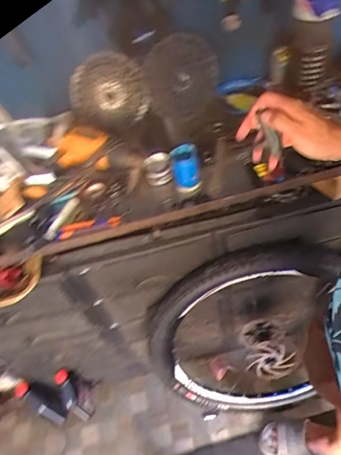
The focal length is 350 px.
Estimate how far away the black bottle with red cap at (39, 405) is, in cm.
127.1
